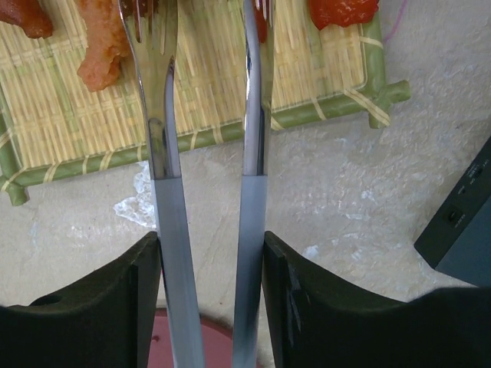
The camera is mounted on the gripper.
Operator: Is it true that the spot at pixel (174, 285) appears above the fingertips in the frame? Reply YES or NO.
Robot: NO
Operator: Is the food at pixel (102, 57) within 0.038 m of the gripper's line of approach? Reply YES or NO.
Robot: NO
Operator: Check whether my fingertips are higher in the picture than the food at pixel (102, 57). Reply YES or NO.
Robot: NO
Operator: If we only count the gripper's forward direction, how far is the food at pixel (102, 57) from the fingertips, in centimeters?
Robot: 7.1 cm
